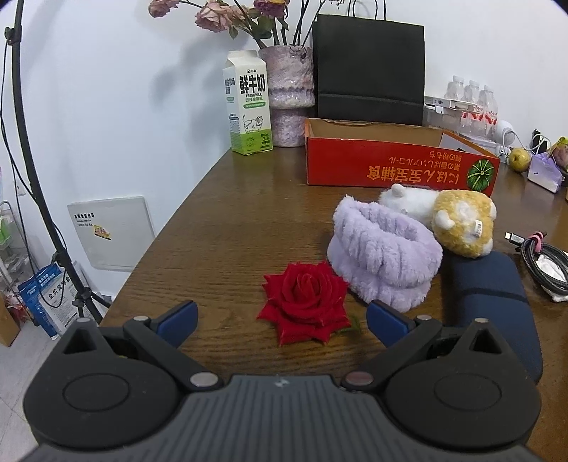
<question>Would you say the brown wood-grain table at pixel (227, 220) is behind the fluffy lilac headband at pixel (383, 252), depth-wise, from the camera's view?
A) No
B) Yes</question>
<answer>B</answer>
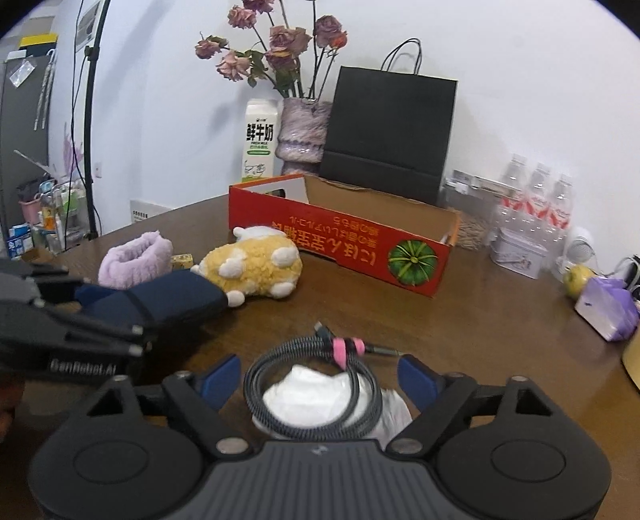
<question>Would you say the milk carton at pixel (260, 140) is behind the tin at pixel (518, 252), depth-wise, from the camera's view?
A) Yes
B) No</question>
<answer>A</answer>
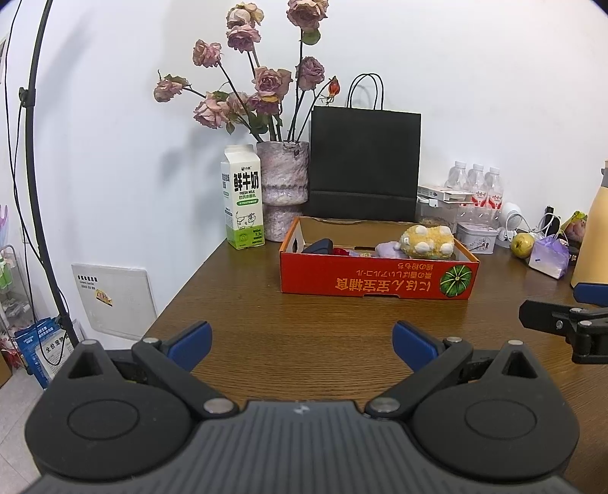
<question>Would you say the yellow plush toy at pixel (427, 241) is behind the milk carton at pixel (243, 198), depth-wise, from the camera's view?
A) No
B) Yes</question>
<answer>A</answer>
